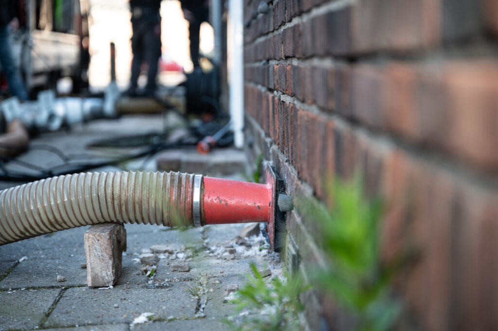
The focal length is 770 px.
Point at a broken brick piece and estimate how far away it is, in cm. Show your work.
Position in the image: (104, 253)
Endpoints: (99, 287), (108, 223)
Span in the image = √((108 − 99)² + (287 − 223)²) = 65 px
True span ≈ 8.8 cm
Depth = focal length × true span / span in the image = 770 × 8.8 / 65 = 104.2 cm
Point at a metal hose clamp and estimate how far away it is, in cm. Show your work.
Position in the image: (196, 200)
Endpoints: (196, 226), (198, 174)
Span in the image = √((198 − 196)² + (226 − 174)²) = 52 px
True span ≈ 7.2 cm
Depth = focal length × true span / span in the image = 770 × 7.2 / 52 = 106.6 cm
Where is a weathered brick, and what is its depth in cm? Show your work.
Position in the image: (367, 95)
Endpoints: (364, 65), (370, 125)
Span in the image = √((370 − 364)² + (125 − 65)²) = 60 px
True span ≈ 5.5 cm
Depth = focal length × true span / span in the image = 770 × 5.5 / 60 = 70.6 cm
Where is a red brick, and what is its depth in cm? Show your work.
Position in the image: (400, 100)
Endpoints: (398, 64), (402, 134)
Span in the image = √((402 − 398)² + (134 − 64)²) = 70 px
True span ≈ 6.0 cm
Depth = focal length × true span / span in the image = 770 × 6.0 / 70 = 66.0 cm
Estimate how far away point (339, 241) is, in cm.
66.4
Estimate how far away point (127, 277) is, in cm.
109.7
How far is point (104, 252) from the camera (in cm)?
105.2
